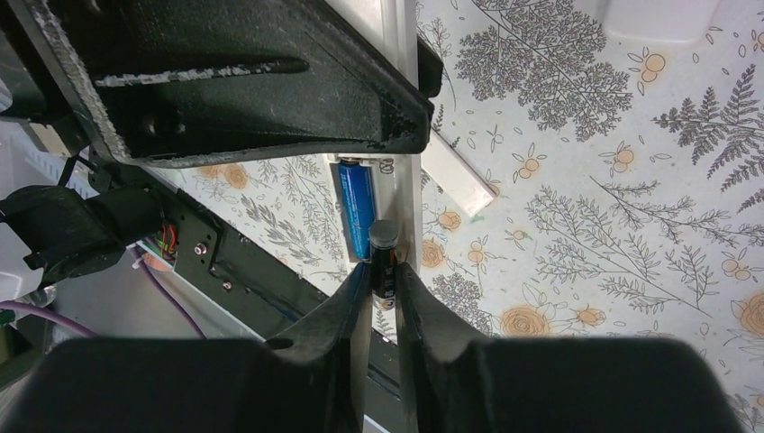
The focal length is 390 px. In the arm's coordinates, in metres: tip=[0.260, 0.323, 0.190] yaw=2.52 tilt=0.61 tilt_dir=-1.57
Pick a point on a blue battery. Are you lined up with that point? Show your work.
Blue battery: at (354, 173)
Spot straight below the gripper: (474, 160)
Gap right in the picture ≈ -0.005 m
Gap up in the picture ≈ 0.041 m, ignoring height (the point only appears below the landing spot because of the viewpoint)
Picture right, in the arm's axes = (cos(yaw), sin(yaw)) = (cos(2.52), sin(2.52)) = (-0.813, 0.582)
Picture up, in the arm's axes = (-sin(yaw), cos(yaw)) = (-0.582, -0.813)
Move = gap right * picture right + gap up * picture up = -0.005 * (-0.813, 0.582) + 0.041 * (-0.582, -0.813) = (-0.020, -0.036) m
Goal = tip + move = (0.260, 0.323) + (-0.020, -0.036) = (0.240, 0.287) m
Distance to move = sqrt((-0.020)^2 + (-0.036)^2) = 0.041 m
Lined up (within 0.02 m)? 0.041 >= 0.02, so no
